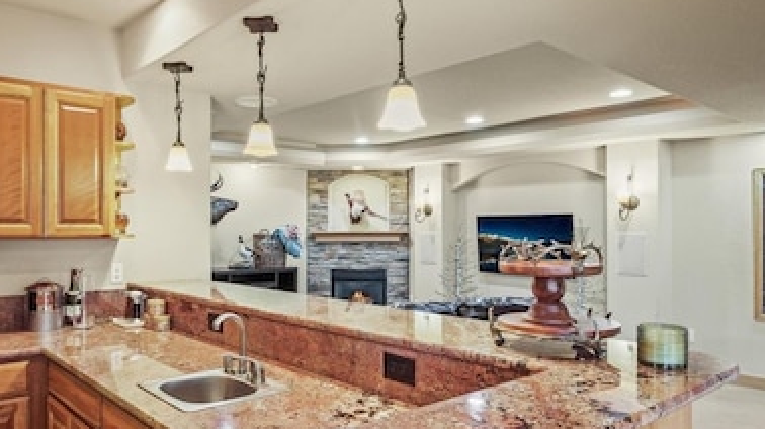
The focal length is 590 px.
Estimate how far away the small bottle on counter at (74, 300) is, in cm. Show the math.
Edges: (75, 267), (75, 327)
True size ≈ 31.8 cm
Size in pixels = 327 - 267 = 60 px
Depth = focal length * true size / size in pixels = 590 * 31.8 / 60 = 312.7 cm
